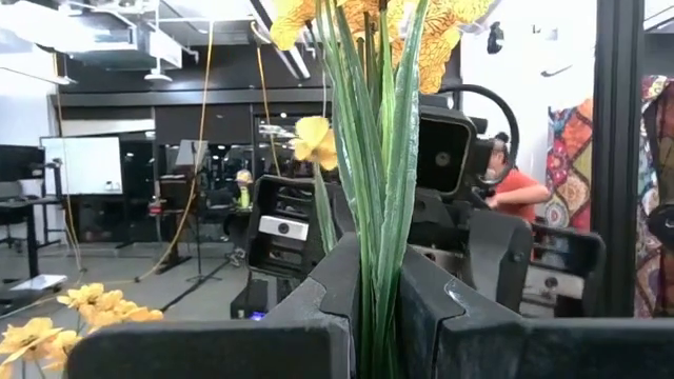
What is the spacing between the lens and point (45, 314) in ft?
9.429

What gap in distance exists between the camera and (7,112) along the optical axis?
3.967 m

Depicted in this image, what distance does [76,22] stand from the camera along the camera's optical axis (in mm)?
3442

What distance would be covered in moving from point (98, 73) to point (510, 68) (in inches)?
209.62

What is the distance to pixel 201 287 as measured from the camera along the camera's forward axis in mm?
3451

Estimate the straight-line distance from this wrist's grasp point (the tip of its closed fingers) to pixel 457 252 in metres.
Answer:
0.090

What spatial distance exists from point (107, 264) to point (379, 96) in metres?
5.018

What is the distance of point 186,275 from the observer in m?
3.799

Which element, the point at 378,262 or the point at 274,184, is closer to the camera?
the point at 378,262

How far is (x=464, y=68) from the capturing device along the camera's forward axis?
4.743 meters

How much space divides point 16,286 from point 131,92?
8.568 feet

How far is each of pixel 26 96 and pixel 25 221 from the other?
1880mm

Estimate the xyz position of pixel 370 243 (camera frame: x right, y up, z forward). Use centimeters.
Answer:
(0.8, -1.3, 9.0)

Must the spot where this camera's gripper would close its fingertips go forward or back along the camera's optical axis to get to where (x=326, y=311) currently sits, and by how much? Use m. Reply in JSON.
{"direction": "back", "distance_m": 0.048}

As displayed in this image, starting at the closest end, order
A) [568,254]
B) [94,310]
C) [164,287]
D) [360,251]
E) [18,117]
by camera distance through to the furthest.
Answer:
[360,251] → [568,254] → [94,310] → [164,287] → [18,117]

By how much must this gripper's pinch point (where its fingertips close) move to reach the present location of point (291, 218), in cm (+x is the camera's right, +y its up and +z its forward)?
(-3.9, 0.4, 9.3)

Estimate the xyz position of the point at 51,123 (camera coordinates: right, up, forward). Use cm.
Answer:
(-376.6, 89.8, 439.1)

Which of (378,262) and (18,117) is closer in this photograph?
(378,262)

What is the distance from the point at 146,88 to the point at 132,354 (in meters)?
5.352

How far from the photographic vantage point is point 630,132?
39.4 centimetres

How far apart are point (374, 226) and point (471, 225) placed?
0.094 metres

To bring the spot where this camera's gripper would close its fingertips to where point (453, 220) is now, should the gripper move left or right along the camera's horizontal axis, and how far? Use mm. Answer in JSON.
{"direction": "right", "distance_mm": 52}

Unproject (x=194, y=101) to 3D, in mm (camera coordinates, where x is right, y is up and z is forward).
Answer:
(-1964, 1224, 4564)

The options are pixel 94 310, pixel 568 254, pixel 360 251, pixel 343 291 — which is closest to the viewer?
pixel 343 291

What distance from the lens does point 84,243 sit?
454.3 cm

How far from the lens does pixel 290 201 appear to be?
20.3 cm

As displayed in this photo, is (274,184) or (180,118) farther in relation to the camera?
(180,118)
